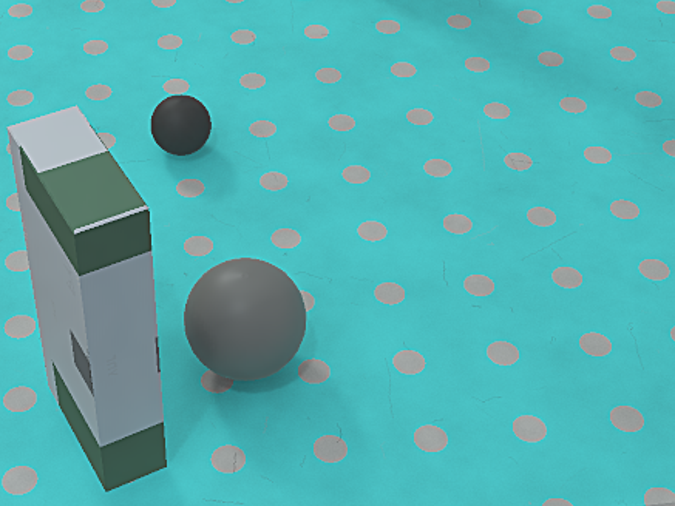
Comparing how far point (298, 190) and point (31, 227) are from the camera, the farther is point (298, 190).
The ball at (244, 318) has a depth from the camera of 26.8in.
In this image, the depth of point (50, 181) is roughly 22.2in.
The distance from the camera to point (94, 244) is 21.7in.
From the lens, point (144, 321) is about 23.6in away.
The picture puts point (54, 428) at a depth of 27.4in.
